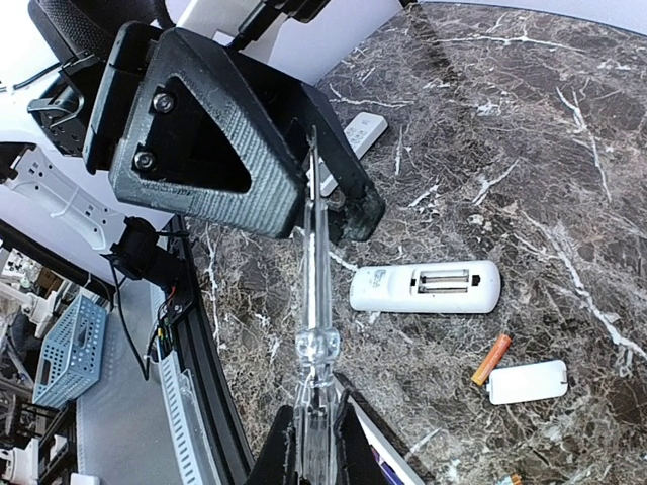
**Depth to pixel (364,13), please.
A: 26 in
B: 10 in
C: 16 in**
A

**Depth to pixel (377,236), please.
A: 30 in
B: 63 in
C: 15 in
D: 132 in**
C

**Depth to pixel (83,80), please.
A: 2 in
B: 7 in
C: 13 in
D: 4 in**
B

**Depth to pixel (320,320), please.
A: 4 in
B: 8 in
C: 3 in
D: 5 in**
A

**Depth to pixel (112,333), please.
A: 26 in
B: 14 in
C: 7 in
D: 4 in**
A

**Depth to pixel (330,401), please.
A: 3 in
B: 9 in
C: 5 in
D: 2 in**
A

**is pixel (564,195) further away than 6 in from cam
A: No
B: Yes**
B

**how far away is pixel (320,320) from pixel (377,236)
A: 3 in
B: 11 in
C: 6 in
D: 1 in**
B

